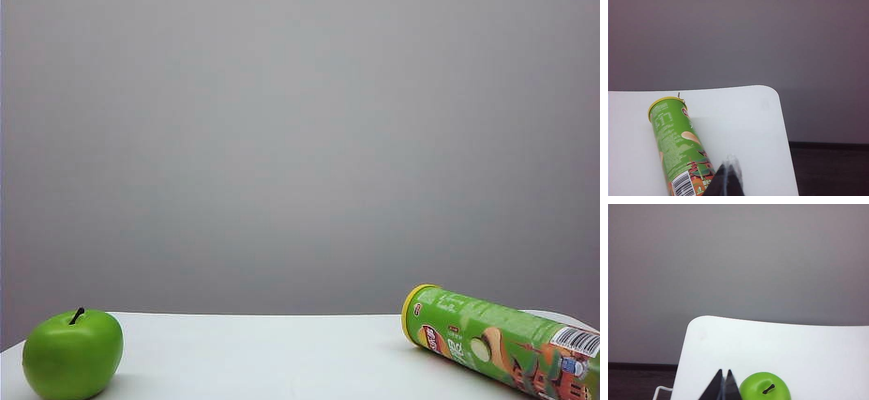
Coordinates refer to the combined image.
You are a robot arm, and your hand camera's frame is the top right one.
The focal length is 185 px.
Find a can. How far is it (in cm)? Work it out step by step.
Pixel: (677, 143)
Endpoints: (659, 152), (700, 141)
Size in the image = sqrt((700 - 659)**2 + (152 - 141)**2) = 42 px
Real size ~ 6.1 cm
Depth = focal length * real size / size in the image = 185 * 6.1 / 42 = 26.9 cm
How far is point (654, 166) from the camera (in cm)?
31.3
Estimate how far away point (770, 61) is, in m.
0.780
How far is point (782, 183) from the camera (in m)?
0.286
